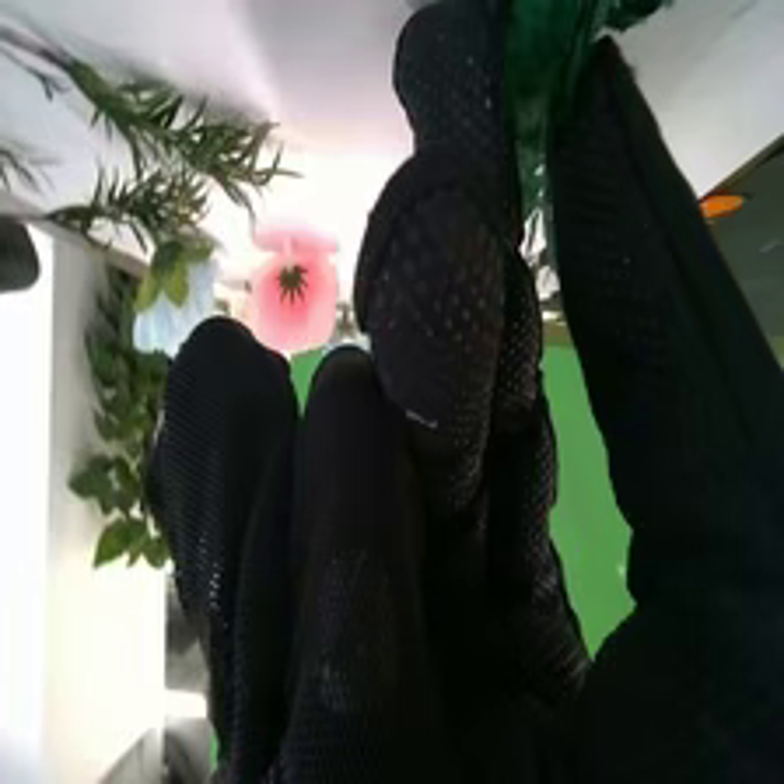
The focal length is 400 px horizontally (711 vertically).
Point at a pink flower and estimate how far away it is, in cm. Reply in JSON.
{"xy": [292, 302], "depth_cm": 23.6}
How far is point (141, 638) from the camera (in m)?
3.00
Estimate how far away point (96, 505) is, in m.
2.59
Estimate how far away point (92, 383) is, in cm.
256.3
